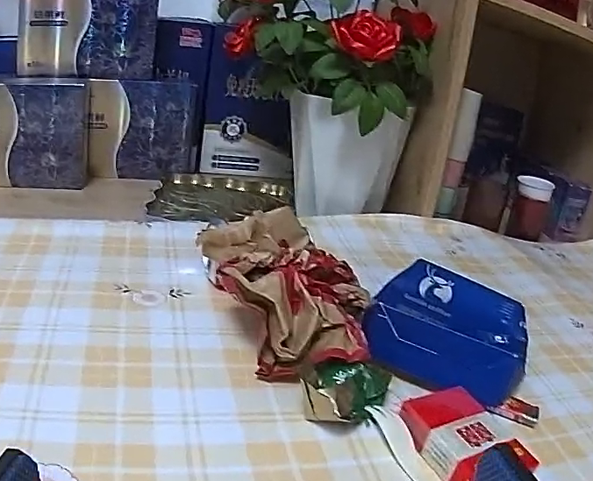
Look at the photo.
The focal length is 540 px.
Given the point at (215, 168) and the point at (427, 286), the farther one from the lens is the point at (215, 168).
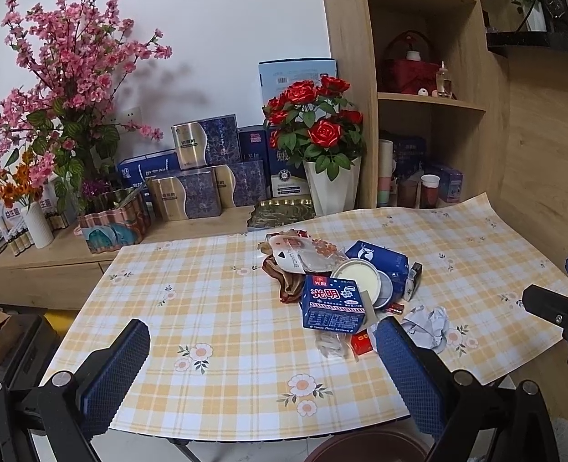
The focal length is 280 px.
Given the point at (142, 182) and the point at (164, 454), the farther one from the lens is the point at (142, 182).
